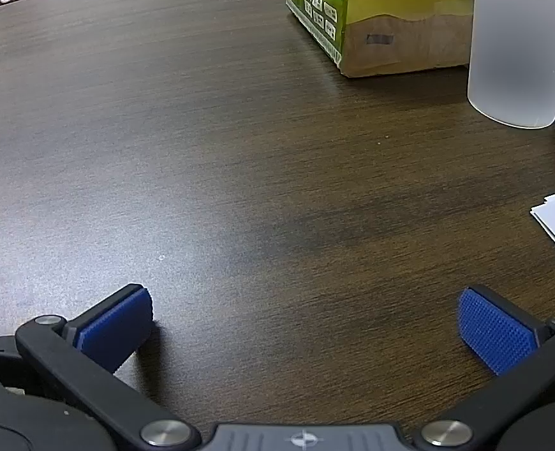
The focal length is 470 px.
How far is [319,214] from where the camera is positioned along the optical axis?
7.69 inches

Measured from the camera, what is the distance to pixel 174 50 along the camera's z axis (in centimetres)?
32.0

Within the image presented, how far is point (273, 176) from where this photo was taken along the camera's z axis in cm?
21.3

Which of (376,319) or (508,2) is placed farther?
(508,2)

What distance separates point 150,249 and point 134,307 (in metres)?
0.055

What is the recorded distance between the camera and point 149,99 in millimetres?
269

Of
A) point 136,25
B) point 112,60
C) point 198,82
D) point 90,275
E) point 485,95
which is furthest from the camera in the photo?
point 136,25

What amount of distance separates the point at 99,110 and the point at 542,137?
10.09 inches

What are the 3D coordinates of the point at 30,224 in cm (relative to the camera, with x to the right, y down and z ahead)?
(-11.3, 0.1, 19.6)

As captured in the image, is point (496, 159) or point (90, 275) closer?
point (90, 275)

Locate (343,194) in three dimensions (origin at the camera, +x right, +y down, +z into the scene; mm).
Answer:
(28, -13, 203)

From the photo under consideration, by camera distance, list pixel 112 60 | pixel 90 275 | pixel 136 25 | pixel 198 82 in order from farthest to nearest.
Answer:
pixel 136 25, pixel 112 60, pixel 198 82, pixel 90 275

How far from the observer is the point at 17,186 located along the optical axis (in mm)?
215

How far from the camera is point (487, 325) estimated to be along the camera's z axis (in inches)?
4.57

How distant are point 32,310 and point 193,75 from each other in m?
0.185

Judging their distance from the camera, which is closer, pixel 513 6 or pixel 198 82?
pixel 513 6

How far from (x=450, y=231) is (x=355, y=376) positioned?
0.076 m

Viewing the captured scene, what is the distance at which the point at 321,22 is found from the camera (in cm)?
28.5

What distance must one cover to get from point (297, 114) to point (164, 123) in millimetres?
73

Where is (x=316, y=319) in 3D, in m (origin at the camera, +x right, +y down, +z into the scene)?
(0.013, 0.032, 0.159)

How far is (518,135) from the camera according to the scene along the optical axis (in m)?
0.231

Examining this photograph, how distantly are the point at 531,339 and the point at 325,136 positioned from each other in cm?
16.0

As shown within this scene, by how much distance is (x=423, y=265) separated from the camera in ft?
0.567
